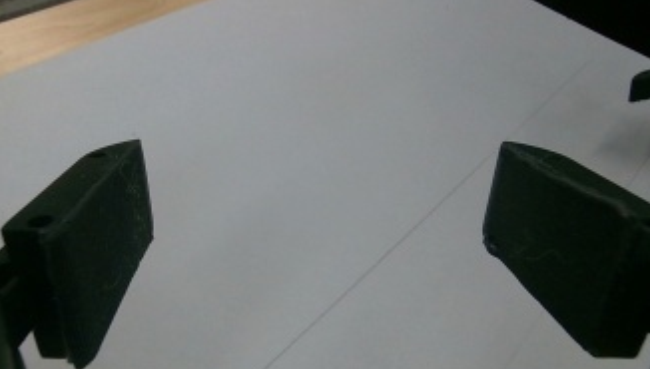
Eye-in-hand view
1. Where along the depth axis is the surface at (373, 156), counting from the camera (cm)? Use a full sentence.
In this image, the depth of the surface at (373, 156) is roughly 33.2 cm.
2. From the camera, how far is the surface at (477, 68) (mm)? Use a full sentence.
In camera coordinates, the surface at (477, 68) has a depth of 435 mm.
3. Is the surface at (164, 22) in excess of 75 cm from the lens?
No.
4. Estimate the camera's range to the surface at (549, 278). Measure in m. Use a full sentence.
The surface at (549, 278) sits 0.085 m from the camera.
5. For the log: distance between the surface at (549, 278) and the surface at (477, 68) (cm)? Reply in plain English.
Straight-line distance, the surface at (549, 278) to the surface at (477, 68): 38.7 cm.
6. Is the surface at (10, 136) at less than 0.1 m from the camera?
No.
